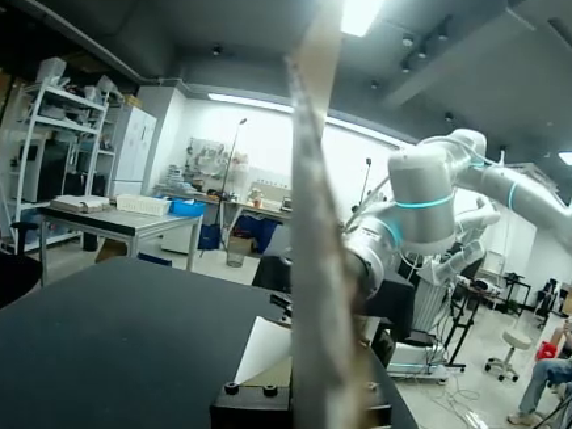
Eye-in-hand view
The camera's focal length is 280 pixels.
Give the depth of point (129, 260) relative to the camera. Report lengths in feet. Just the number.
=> 2.3
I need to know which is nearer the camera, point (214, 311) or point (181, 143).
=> point (214, 311)
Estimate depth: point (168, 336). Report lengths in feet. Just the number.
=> 1.3
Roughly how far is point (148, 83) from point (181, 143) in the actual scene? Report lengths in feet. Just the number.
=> 4.3
